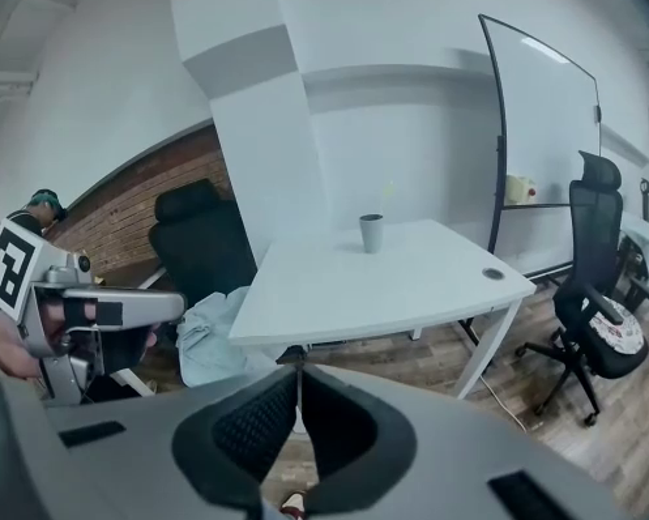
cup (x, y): (x=372, y=233)
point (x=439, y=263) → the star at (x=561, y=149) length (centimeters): Can't see any star
